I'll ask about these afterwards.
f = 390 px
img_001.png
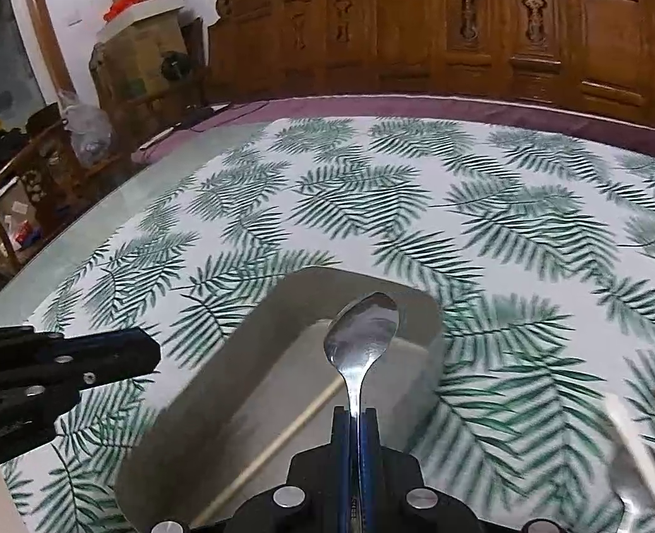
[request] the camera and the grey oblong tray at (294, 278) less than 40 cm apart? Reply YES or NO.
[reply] YES
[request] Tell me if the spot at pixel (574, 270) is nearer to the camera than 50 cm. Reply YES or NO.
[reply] YES
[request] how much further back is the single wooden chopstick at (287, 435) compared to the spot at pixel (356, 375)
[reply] 10.6 cm
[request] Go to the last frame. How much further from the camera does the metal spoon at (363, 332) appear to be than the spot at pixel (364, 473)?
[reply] 5.6 cm
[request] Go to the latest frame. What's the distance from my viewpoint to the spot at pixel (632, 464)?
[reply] 15.7 cm
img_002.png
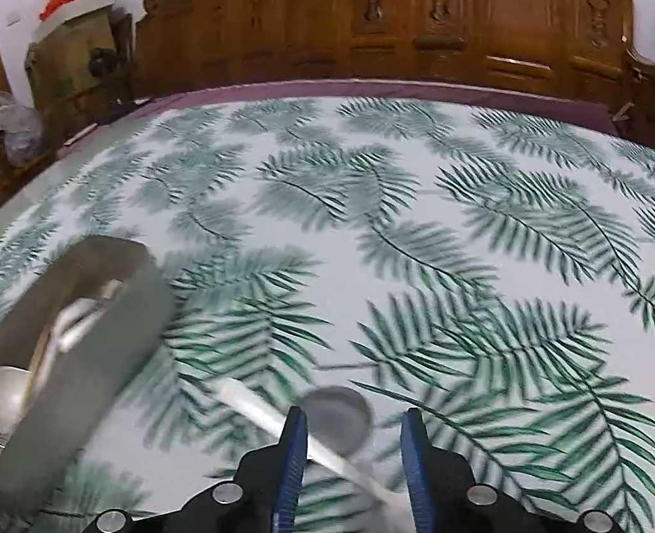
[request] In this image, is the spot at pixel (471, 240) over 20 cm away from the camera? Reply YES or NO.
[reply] YES
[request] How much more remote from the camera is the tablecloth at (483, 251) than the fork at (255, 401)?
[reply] 7.6 cm
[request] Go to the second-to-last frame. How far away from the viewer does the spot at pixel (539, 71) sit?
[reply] 98.5 cm
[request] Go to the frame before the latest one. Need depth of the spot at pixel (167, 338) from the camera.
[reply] 34.6 cm
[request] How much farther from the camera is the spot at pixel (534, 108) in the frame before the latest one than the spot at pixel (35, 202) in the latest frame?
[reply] 38.3 cm
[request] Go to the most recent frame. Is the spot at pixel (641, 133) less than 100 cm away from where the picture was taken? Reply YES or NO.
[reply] YES
